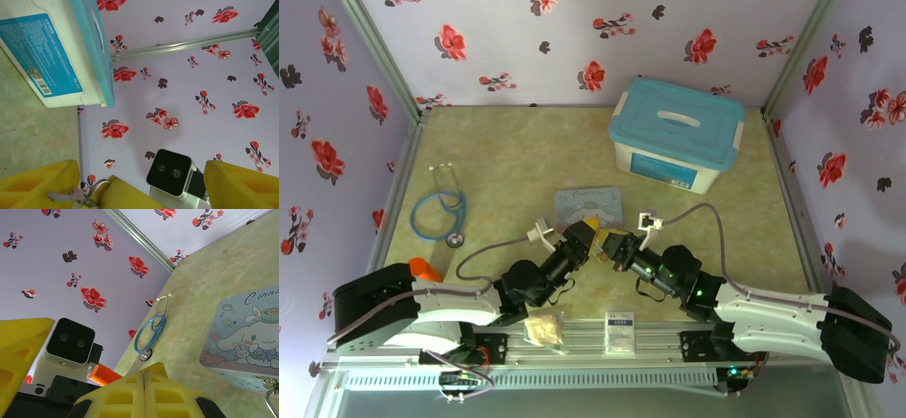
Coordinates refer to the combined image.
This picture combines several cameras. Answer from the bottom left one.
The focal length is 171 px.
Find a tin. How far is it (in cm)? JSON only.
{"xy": [244, 335], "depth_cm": 22.0}
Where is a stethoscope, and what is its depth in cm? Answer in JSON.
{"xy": [150, 335], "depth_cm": 59.4}
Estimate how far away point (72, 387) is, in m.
0.142
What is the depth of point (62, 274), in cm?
67.6
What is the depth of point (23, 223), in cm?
63.0
